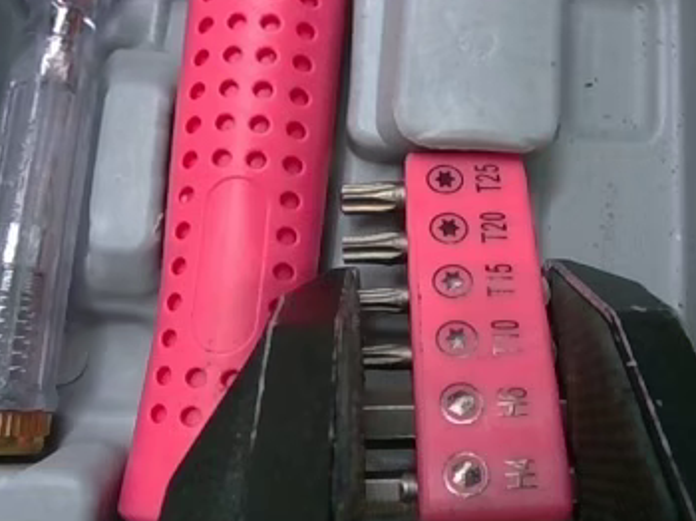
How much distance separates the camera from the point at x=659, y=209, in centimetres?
10.9 centimetres.
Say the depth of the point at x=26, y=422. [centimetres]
10.1 centimetres.
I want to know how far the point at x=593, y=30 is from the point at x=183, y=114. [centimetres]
6.2 centimetres.
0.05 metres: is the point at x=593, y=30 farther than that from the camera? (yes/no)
Yes.
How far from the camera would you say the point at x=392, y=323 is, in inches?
4.0 inches.
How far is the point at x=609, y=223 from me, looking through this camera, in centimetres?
11.0 centimetres.
